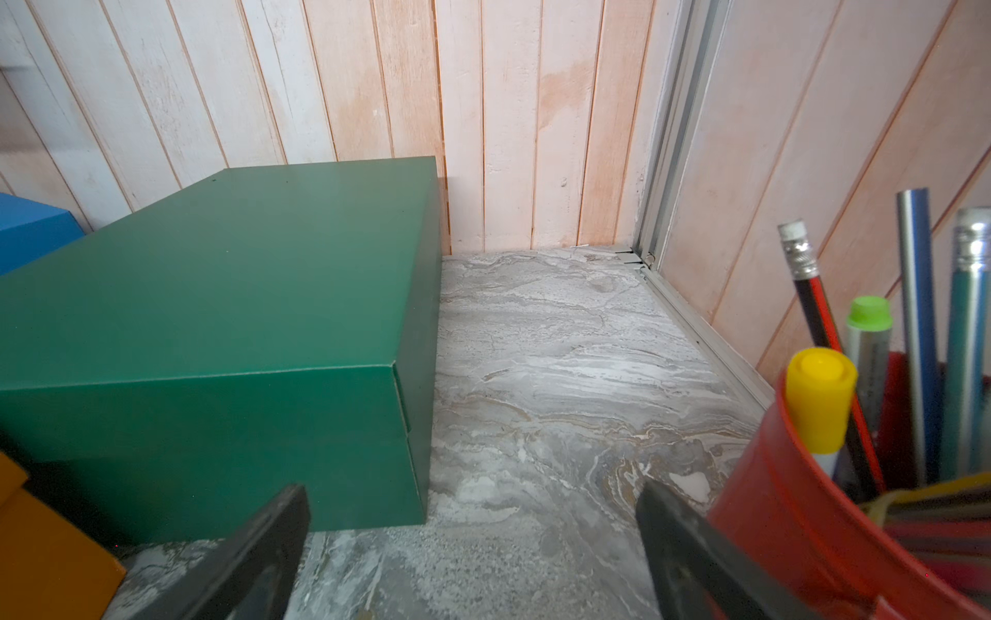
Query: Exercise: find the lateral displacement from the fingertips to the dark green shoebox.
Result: 4.5 inches left.
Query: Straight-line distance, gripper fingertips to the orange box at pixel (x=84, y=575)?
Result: 8.2 inches.
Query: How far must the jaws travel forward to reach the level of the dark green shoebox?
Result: 2.6 inches.
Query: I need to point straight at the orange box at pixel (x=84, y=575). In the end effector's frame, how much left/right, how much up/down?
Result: 7.3 inches left / 3.6 inches down.
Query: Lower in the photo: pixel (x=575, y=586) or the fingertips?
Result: Pixel (x=575, y=586).
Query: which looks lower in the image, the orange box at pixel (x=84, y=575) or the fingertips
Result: The orange box at pixel (x=84, y=575).
